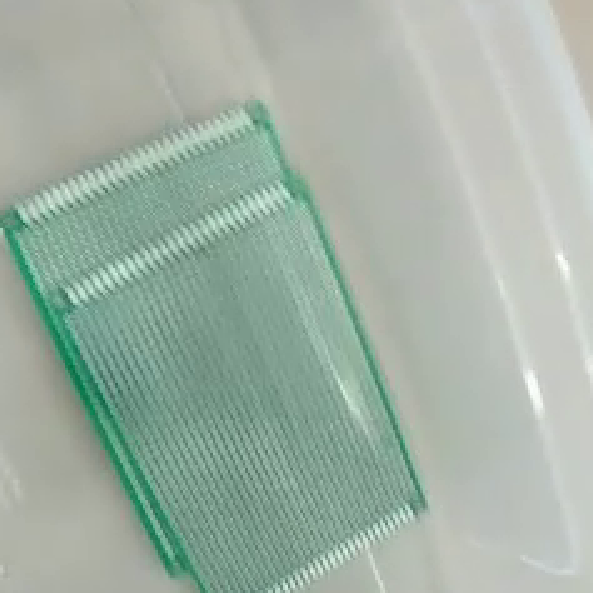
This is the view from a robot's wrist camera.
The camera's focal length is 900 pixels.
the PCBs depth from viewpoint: 25.5 cm.
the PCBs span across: 8.4 cm.
